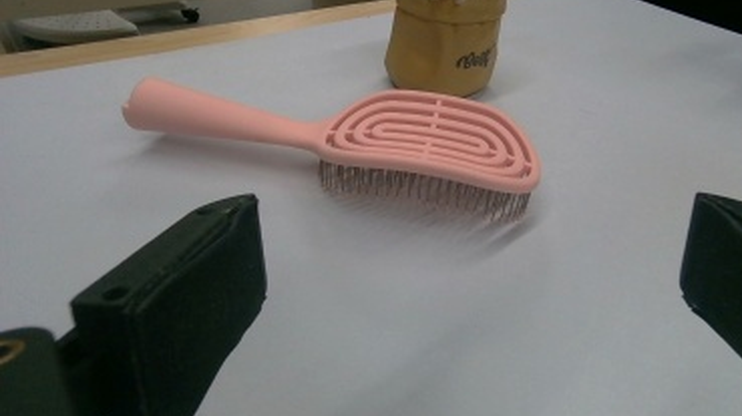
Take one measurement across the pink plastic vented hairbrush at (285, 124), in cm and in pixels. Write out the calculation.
True size ~ 21.8 cm
Edges: (131, 98), (539, 168)
Apparent size = sqrt((539 - 131)**2 + (168 - 98)**2) = 414 px
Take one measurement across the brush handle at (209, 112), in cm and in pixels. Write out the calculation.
True size ~ 10.1 cm
Edges: (130, 101), (321, 128)
Apparent size = sqrt((321 - 130)**2 + (128 - 101)**2) = 193 px
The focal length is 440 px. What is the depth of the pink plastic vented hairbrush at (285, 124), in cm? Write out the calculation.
Distance from the camera = focal length * true size / apparent size = 440 * 21.8 / 414 = 23.2 cm
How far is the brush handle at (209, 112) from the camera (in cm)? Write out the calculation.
Distance from the camera = focal length * true size / apparent size = 440 * 10.1 / 193 = 23.0 cm
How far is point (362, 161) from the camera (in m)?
0.205
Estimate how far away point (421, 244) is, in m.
0.213
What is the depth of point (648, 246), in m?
0.227
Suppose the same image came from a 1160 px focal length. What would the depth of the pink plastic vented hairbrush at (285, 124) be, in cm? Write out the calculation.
Distance from the camera = focal length * true size / apparent size = 1160 * 21.8 / 414 = 61.1 cm
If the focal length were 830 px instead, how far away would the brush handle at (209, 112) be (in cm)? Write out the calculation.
Distance from the camera = focal length * true size / apparent size = 830 * 10.1 / 193 = 43.4 cm
